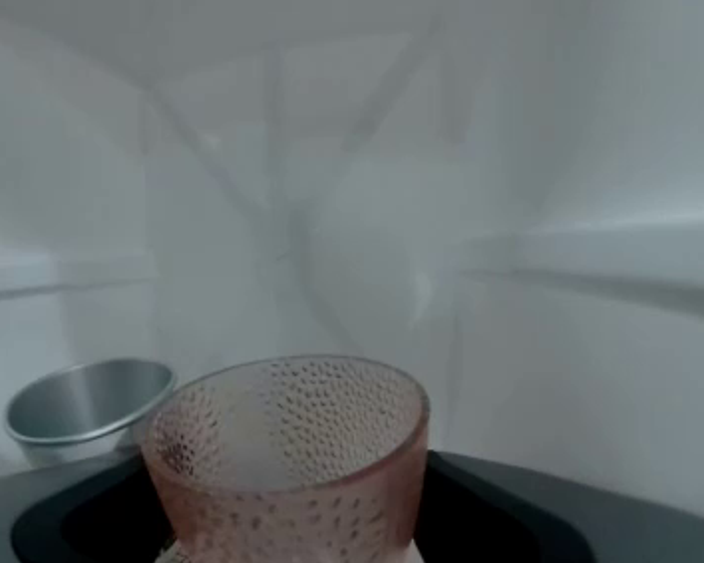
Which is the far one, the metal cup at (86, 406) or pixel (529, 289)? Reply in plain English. Between the metal cup at (86, 406) and pixel (529, 289), the more distant from the lens is pixel (529, 289).
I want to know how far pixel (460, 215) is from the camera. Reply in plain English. Relative to the camera, pixel (460, 215) sits at a depth of 16.4 cm.
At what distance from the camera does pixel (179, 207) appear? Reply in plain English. From the viewpoint of this photo, pixel (179, 207) is 17.7 cm away.
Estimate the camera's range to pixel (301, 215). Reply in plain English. The distance between the lens and pixel (301, 215) is 17.2 cm.
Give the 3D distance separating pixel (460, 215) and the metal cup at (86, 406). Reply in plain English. The real-world distance between pixel (460, 215) and the metal cup at (86, 406) is approximately 21.6 cm.
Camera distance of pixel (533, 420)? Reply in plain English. Pixel (533, 420) appears at a camera distance of 16.6 cm.
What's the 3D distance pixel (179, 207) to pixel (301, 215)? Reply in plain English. The distance separating pixel (179, 207) and pixel (301, 215) is roughly 8.5 cm.
